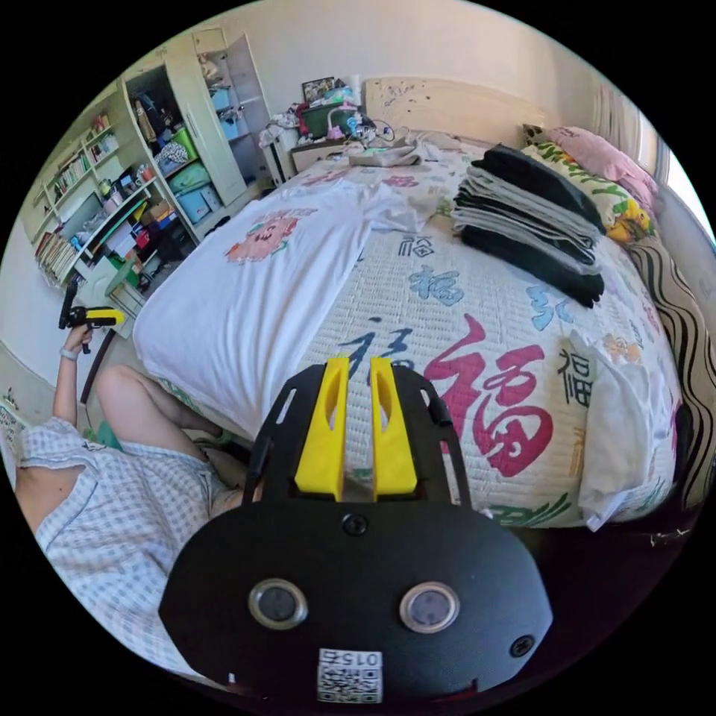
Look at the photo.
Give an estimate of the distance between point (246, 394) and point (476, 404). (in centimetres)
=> roughly 30.0 centimetres
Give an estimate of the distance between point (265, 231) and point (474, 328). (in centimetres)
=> roughly 52.6 centimetres
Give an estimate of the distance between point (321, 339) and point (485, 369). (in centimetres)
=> roughly 21.6 centimetres
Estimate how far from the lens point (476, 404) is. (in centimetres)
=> Point (476, 404) sits about 21.5 centimetres away.
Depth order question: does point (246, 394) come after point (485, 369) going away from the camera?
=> yes
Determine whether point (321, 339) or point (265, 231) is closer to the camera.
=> Point (321, 339) is closest.
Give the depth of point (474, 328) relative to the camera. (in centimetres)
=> I'd say 25.5 centimetres.
